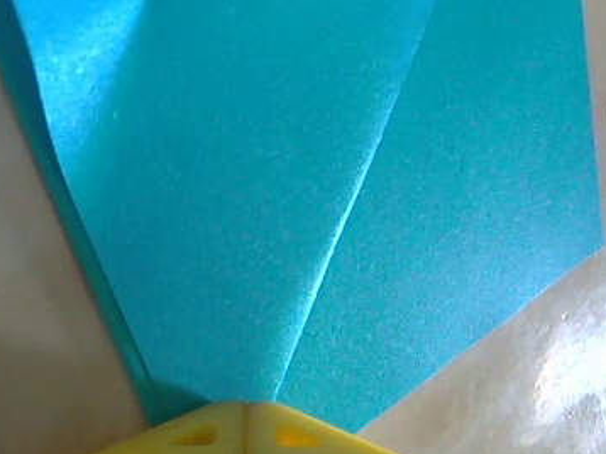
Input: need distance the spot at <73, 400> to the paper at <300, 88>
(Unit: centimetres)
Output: 4.9cm
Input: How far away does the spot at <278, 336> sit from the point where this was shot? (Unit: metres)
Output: 0.097m
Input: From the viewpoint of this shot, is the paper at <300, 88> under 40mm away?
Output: no
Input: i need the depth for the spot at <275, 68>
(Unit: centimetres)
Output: 8.6cm
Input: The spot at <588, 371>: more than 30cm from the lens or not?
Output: no
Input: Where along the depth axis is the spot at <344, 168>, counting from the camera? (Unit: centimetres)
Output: 9.7cm
